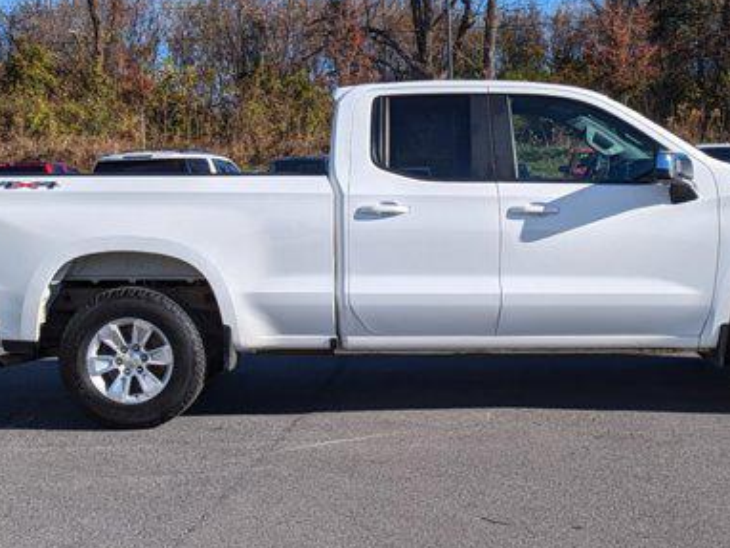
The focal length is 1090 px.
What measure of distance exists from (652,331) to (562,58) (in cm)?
4555

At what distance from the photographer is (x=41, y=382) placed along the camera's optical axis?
27.7 ft

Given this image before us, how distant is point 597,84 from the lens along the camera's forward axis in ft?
144

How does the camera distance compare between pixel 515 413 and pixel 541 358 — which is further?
pixel 541 358

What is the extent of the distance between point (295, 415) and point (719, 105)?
44.1 meters

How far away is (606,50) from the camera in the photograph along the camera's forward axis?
43141mm

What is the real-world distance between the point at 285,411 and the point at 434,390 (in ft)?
3.64

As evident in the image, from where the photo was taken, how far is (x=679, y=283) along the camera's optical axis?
651 centimetres

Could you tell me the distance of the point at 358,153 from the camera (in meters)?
6.65

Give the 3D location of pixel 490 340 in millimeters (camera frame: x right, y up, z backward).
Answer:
(760, -405, -6591)

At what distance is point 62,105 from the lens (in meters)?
37.1

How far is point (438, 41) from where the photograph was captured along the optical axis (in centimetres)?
4473

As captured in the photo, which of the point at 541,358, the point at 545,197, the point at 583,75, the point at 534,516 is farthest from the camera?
the point at 583,75

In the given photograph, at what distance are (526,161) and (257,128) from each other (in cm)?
3182

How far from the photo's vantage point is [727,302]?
650 centimetres

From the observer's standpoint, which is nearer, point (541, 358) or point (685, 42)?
point (541, 358)

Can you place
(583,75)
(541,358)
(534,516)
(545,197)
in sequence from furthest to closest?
(583,75) > (541,358) > (545,197) > (534,516)

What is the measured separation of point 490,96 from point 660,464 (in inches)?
97.7

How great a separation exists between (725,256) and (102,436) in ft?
12.8

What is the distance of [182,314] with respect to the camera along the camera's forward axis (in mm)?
6648

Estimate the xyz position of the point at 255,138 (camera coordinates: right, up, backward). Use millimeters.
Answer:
(-3796, 4702, -37807)

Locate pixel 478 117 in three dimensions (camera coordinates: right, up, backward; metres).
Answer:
(0.70, 0.97, -6.69)

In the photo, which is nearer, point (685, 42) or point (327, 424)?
point (327, 424)
